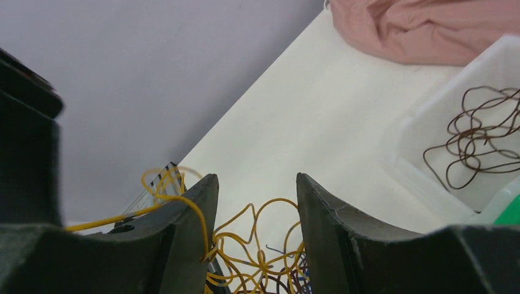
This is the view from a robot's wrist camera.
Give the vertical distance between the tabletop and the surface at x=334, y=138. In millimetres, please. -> 0 mm
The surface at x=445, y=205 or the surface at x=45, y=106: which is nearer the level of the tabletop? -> the surface at x=445, y=205
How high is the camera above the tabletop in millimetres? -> 345 mm
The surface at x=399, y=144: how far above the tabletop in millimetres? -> 58 mm
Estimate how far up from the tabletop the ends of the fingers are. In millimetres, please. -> 240 mm
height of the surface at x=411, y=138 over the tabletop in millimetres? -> 51 mm
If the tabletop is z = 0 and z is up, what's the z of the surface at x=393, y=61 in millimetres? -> 0 mm
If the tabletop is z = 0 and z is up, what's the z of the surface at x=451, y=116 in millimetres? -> 34 mm
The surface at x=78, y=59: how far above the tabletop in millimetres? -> 299 mm
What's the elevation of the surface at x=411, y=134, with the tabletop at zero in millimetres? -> 59 mm
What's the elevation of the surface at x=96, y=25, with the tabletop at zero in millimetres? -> 313 mm
